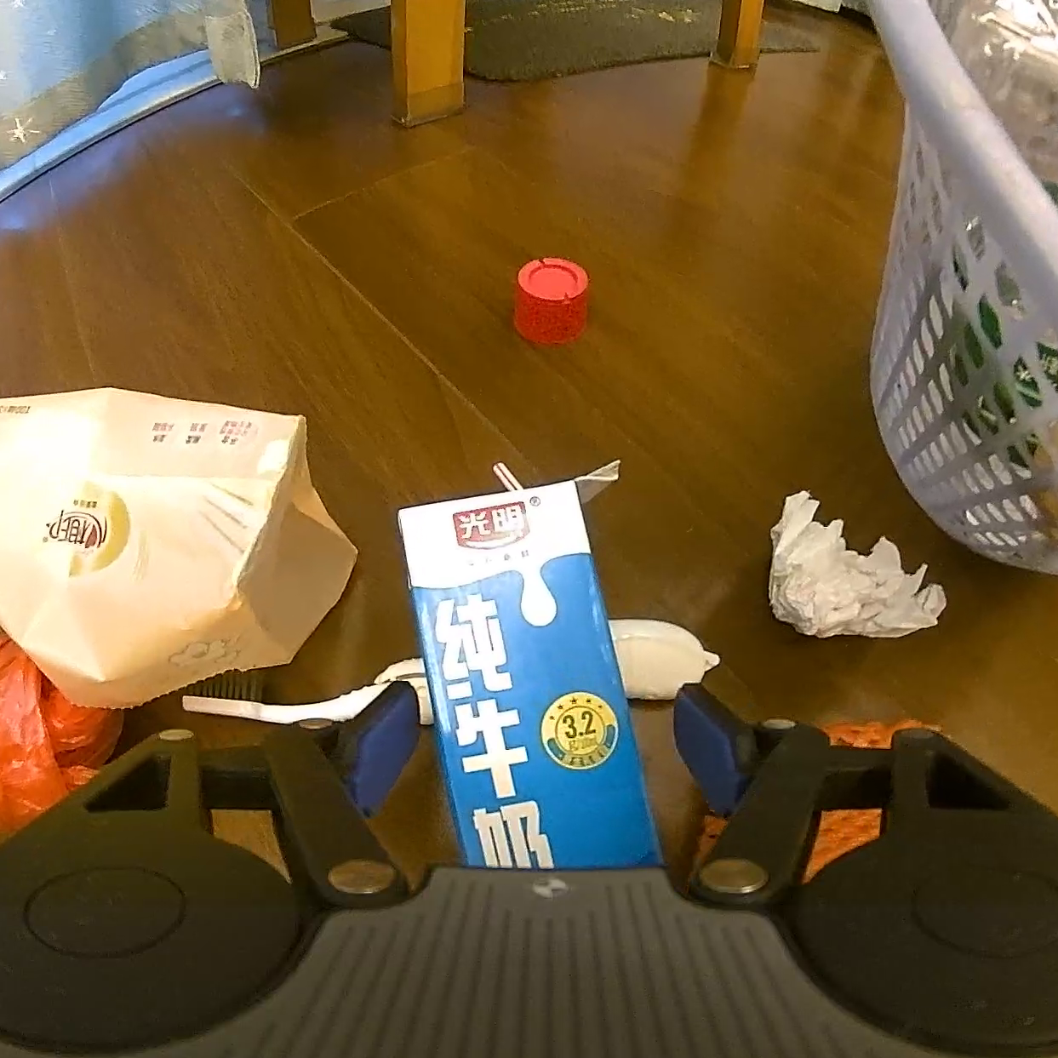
grip width for the red cap (m)	0.031
further back: the red cap or the wooden chair leg @ (426, 28)	wooden chair leg
